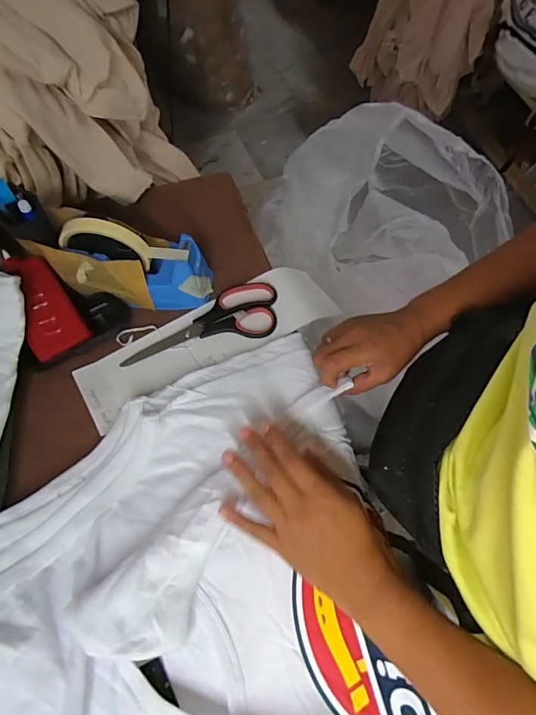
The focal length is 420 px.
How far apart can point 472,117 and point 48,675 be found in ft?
6.084

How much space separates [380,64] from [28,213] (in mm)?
1277

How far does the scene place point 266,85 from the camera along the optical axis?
1.692m

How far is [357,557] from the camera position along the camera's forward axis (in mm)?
314

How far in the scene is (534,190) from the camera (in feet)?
5.010

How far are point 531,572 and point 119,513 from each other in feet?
1.055

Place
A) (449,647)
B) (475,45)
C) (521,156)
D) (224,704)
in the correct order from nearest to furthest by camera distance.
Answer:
(449,647) → (224,704) → (475,45) → (521,156)

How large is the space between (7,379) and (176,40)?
1.435 metres

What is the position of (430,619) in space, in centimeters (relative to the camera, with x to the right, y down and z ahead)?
(11.4, 18.4, 29.7)

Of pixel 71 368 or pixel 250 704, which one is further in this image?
pixel 71 368

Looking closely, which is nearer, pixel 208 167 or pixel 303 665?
pixel 303 665

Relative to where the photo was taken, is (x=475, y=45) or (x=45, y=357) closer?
(x=45, y=357)

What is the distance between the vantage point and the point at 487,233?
0.786 m

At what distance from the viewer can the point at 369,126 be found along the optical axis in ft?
2.055

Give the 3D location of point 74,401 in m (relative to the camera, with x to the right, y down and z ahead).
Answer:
(-0.203, 0.047, 0.444)

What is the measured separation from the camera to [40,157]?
438mm

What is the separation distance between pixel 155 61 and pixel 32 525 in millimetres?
1559

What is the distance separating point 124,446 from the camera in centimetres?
41.1

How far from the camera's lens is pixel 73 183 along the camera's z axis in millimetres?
502

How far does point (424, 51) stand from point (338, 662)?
1.370 meters

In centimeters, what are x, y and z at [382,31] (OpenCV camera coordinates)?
(32.6, -92.5, 120.0)

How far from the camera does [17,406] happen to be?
433 mm

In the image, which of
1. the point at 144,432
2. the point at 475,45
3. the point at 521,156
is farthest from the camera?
the point at 521,156
